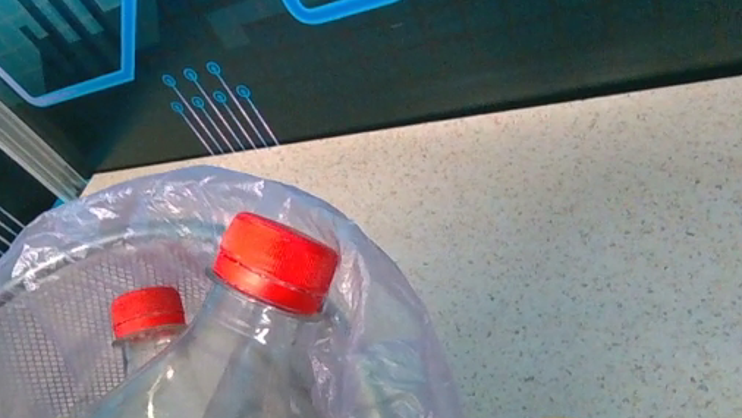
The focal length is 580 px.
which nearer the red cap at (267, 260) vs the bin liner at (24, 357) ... red cap
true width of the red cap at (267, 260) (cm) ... 1.9
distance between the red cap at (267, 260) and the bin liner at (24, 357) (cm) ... 17.2
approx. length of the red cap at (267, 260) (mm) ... 30
